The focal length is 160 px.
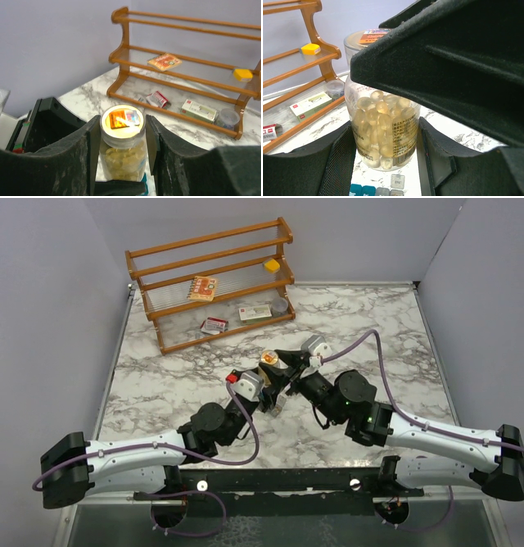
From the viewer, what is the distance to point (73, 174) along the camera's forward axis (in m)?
0.07

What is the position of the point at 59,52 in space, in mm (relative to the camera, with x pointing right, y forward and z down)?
(-287, 639, -184)

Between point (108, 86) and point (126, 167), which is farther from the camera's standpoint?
point (108, 86)

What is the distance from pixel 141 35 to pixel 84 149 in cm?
81.7

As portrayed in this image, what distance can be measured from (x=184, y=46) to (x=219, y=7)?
0.18m

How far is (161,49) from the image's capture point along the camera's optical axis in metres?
0.77

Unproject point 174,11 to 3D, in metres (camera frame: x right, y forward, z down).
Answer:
(0.175, 0.642, -0.353)

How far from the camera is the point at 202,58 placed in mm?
645

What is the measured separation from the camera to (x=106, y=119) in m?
0.14

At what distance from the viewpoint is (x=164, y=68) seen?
52.2cm

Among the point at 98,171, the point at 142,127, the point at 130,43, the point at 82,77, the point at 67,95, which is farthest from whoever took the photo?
the point at 130,43

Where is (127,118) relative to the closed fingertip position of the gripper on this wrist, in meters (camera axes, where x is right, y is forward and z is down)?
(0.003, -0.009, -0.001)

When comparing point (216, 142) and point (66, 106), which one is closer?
point (216, 142)

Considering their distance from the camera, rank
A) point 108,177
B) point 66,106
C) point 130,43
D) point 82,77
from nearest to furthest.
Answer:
point 108,177 < point 66,106 < point 82,77 < point 130,43

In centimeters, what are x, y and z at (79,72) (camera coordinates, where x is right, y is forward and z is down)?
(-24.3, 74.8, -12.1)

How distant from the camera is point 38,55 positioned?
588 mm

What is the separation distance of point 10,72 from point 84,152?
0.62 metres

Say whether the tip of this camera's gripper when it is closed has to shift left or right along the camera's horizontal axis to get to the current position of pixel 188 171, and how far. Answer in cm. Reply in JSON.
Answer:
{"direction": "right", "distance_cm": 2.6}

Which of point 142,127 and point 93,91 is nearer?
point 142,127

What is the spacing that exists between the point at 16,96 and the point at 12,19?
0.879ft

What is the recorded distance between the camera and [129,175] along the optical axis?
15.7cm

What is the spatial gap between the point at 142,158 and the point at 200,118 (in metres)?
0.45

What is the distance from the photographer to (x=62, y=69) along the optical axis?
680 millimetres

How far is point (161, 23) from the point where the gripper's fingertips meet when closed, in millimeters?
418

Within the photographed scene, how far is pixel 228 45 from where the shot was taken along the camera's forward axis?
1.809 ft

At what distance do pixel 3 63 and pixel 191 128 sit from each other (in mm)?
663

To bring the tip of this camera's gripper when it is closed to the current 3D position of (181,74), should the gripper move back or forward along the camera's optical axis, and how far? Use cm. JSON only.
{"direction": "forward", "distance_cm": 36.3}
